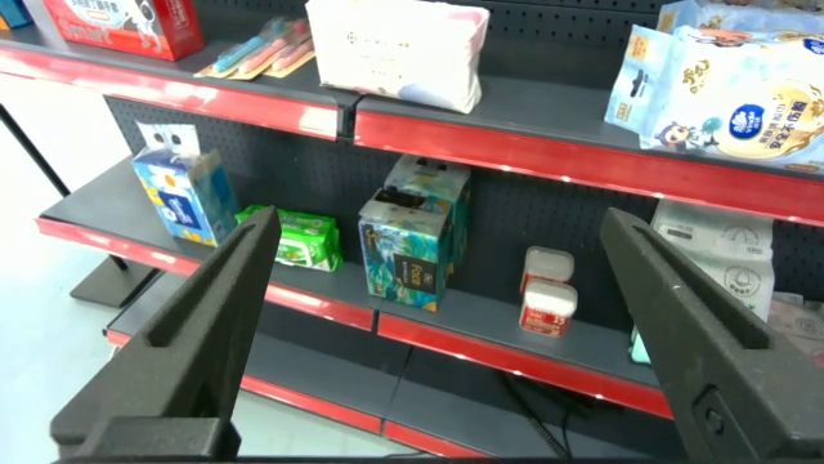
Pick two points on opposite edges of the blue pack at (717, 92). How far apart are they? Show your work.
True size ≈ 10.9 cm
Endpoints: (713, 156), (721, 31)
Size in the image = √((721 − 713)² + (156 − 31)²) = 125 px
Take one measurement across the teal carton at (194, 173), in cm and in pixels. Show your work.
True size ≈ 15.2 cm
Endpoints: (150, 199), (220, 160)
Size in the image = √((220 − 150)² + (199 − 160)²) = 80 px
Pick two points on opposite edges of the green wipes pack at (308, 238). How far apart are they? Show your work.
True size ≈ 9.4 cm
Endpoints: (305, 266), (312, 215)
Size in the image = √((312 − 305)² + (266 − 215)²) = 51 px
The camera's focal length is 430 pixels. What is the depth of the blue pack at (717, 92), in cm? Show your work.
Depth = focal length × true size ÷ size in the image = 430 × 10.9 ÷ 125 = 37.5 cm
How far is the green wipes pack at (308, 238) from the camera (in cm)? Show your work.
Depth = focal length × true size ÷ size in the image = 430 × 9.4 ÷ 51 = 79.3 cm
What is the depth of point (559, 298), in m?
0.683
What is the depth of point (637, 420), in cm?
94.8
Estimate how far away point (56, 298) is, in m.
1.252
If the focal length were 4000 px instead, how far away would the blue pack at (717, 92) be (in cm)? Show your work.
Depth = focal length × true size ÷ size in the image = 4000 × 10.9 ÷ 125 = 348.8 cm
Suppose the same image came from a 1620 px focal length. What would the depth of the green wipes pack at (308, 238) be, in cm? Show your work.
Depth = focal length × true size ÷ size in the image = 1620 × 9.4 ÷ 51 = 298.6 cm
